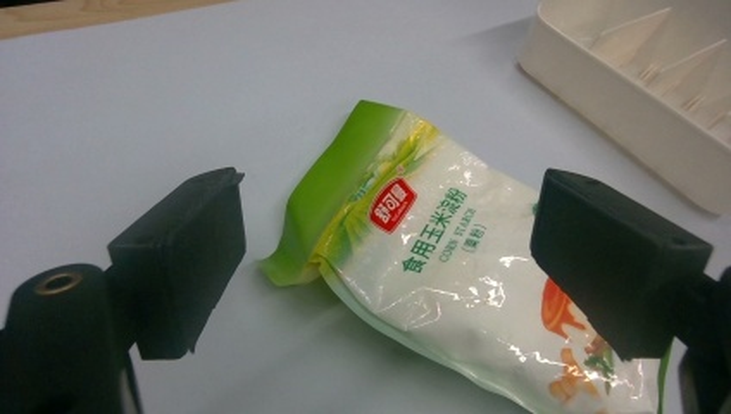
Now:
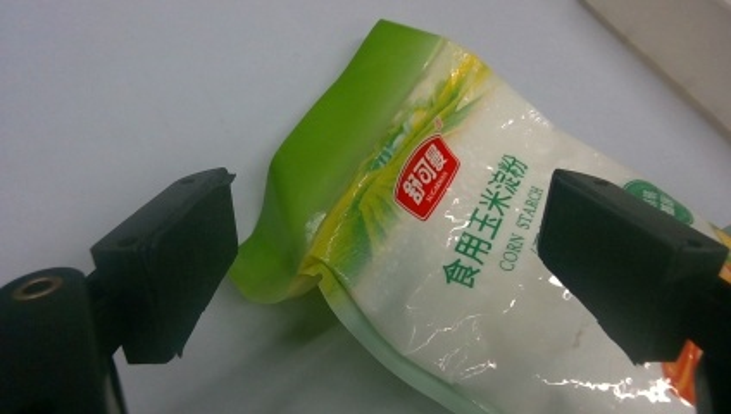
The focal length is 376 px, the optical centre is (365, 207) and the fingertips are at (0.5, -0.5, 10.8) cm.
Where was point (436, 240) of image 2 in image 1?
[398, 245]
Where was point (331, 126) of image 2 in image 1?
[326, 175]
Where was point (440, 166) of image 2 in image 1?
[402, 198]
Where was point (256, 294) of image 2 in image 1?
[279, 279]
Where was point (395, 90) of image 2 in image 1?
[370, 149]
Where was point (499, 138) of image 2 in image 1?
[446, 177]
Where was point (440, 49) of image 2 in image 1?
[402, 118]
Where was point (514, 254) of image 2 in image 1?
[450, 251]
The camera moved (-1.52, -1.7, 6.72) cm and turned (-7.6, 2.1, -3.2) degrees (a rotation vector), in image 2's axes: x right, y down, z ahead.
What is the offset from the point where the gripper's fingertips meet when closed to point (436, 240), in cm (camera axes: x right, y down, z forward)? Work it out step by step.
Match in image 1: (398, 245)
Lens distortion: small
Corrected for the turn = (398, 245) rotated by (7.6, -2.1, 3.2) degrees = (383, 196)
Parallax in x = 383 - 436 = -53 px
Pixels from centre = 383 - 365 = 18 px
Depth = (focal length * move right - pixels from centre * move ahead) / parallax = (376 * (-1.52) - 18 * 6.72) / (-53) = (-571.52 - 120.96) / (-53) = -692.48 / (-53) = 13.1 cm
Right of the camera = (x - centre x) * depth / focal length = (436 - 365) * 13.1 / 376 = 2.5 cm
Down from the camera = (y - centre y) * depth / focal length = (240 - 207) * 13.1 / 376 = 1.1 cm
From the fingertips = (right, down, depth) - fingertips = (2.5, 1.1, 13.1) - (0.5, -0.5, 10.8) = (2.0, 1.6, 2.3) cm
Between the fingers? no
